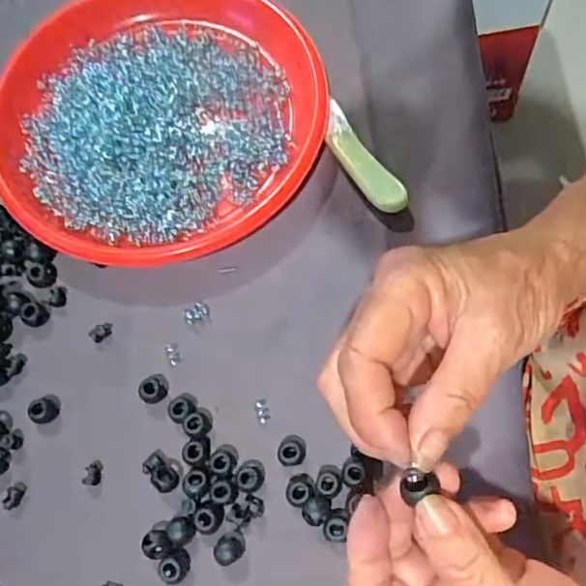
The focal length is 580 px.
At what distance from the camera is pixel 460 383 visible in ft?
0.678

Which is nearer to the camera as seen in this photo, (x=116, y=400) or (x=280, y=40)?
(x=116, y=400)

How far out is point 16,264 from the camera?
395 mm

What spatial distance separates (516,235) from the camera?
24.0 cm

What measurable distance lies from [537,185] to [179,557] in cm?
81.3

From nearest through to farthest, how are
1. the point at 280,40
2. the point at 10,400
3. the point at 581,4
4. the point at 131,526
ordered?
1. the point at 131,526
2. the point at 10,400
3. the point at 280,40
4. the point at 581,4

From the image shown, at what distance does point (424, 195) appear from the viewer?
382 mm

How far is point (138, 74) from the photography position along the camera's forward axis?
16.84 inches

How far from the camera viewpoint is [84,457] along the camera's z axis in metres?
0.345

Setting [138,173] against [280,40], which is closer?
[138,173]

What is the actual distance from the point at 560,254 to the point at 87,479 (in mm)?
281

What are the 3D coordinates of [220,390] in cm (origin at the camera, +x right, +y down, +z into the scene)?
(-4.4, 6.0, 35.1)

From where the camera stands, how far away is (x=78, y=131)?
416mm

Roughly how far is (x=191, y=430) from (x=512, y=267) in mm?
203

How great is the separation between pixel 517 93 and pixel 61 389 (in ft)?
2.787

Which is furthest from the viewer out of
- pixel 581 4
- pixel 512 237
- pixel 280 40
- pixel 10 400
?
pixel 581 4

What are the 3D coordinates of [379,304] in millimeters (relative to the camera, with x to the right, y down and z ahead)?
(32, 5, 215)

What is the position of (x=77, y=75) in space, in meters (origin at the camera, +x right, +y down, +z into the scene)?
(-0.152, -0.151, 0.437)

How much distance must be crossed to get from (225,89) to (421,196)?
162mm

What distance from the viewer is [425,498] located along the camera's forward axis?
211 mm

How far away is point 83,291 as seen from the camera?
1.278 ft

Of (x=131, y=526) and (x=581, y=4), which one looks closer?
(x=131, y=526)

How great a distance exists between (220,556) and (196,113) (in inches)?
11.58
